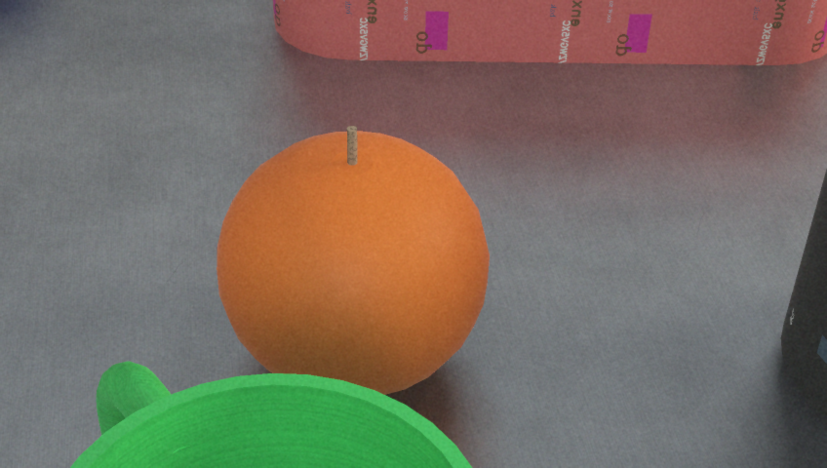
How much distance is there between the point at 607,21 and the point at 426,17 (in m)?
0.067

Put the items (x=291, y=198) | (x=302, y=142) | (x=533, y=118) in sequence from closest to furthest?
(x=291, y=198), (x=302, y=142), (x=533, y=118)

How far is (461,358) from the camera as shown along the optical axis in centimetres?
35.8

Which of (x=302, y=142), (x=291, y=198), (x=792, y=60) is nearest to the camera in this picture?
(x=291, y=198)

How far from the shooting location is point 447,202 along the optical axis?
0.318 meters

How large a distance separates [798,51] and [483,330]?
0.644ft

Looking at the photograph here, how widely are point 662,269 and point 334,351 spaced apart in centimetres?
12.6

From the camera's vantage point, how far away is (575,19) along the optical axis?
18.58 inches

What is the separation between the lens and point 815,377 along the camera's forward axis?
33.4 cm

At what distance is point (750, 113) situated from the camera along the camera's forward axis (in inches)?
18.07

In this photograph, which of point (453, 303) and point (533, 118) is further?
point (533, 118)

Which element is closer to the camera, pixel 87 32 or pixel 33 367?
pixel 33 367

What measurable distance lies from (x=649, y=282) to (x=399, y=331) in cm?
10.8

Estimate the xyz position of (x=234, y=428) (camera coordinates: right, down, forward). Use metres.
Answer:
(-0.034, 0.037, 0.243)

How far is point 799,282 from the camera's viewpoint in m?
0.342

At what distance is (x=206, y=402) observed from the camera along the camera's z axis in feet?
0.774

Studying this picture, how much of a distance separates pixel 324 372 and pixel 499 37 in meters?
0.201

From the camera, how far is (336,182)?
31.2 centimetres

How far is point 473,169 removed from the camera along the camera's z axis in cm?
42.9

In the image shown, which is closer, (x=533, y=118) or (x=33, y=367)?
(x=33, y=367)

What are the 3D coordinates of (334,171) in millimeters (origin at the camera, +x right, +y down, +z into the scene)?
(-19, -16, 314)

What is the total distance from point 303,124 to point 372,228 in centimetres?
15.0

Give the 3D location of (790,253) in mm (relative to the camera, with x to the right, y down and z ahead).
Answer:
(118, 6, 397)
